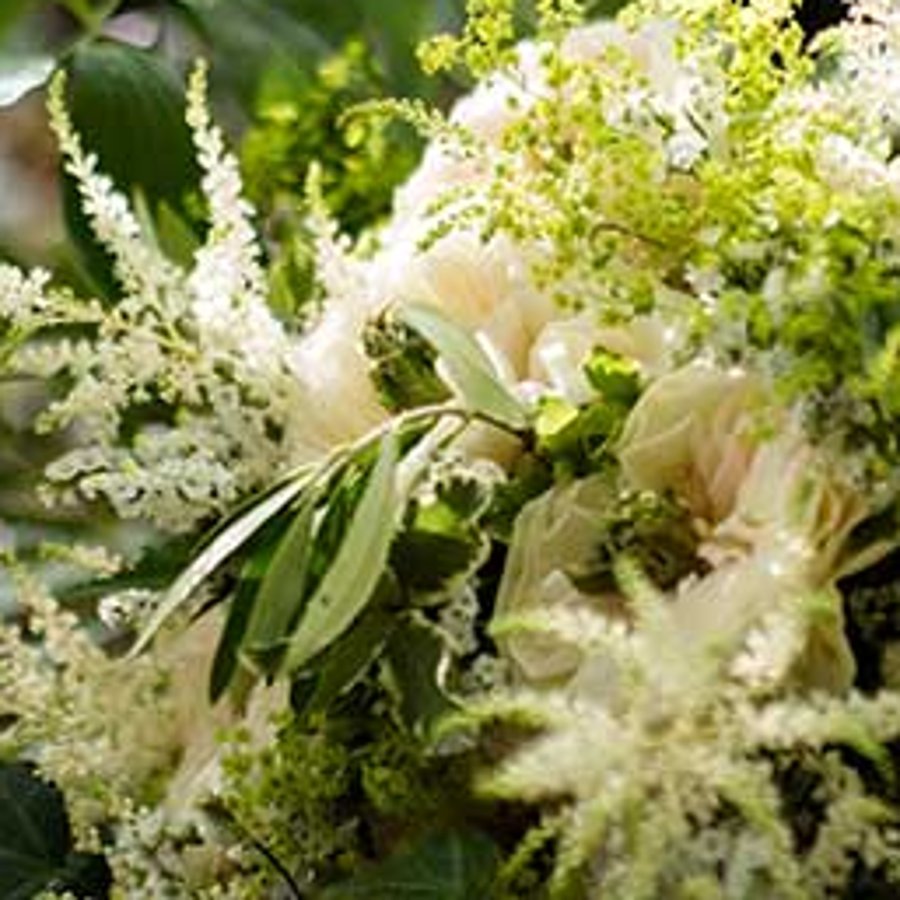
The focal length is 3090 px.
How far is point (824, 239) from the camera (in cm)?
64.6
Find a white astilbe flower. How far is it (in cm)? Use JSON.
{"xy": [716, 814], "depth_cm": 63.3}
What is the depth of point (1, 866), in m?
0.70
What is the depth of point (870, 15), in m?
0.69
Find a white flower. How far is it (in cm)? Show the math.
Location: (733, 464)
Edge pixels: (639, 400), (845, 537)
Apparent size = sqrt((845 - 639)^2 + (537 - 400)^2) = 247 px
Physical size: about 5.3 cm
Distance = focal length * physical size / apparent size = 3090 * 5.3 / 247 = 66.3 cm
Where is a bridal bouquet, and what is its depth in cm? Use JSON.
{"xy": [695, 583], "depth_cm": 65.0}
